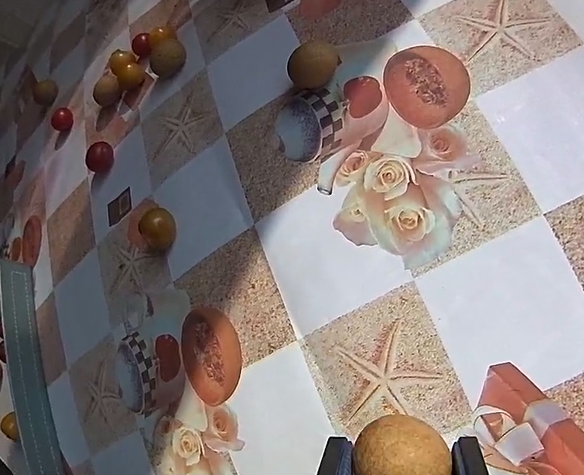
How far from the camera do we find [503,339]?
0.170m

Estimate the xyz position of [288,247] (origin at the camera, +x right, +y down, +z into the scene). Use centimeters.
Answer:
(-0.2, 0.5, 23.2)

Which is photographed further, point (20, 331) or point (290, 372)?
point (20, 331)

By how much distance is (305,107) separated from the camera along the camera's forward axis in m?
0.251

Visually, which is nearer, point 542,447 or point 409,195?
point 542,447

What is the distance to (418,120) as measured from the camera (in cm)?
21.4

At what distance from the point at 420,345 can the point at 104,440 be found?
222 millimetres

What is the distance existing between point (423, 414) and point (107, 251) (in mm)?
236

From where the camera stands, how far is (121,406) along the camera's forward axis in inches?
10.70

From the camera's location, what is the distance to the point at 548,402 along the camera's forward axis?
0.153m

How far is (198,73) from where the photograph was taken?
307 millimetres

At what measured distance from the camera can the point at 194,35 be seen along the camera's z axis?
325 mm

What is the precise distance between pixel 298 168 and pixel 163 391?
0.146 meters

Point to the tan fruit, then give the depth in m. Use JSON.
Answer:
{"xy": [402, 463], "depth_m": 0.094}

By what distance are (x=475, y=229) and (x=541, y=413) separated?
0.082 metres

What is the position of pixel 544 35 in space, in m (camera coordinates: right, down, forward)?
(0.115, -0.107, 0.191)

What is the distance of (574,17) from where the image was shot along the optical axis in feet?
0.601

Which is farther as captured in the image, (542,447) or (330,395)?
(330,395)
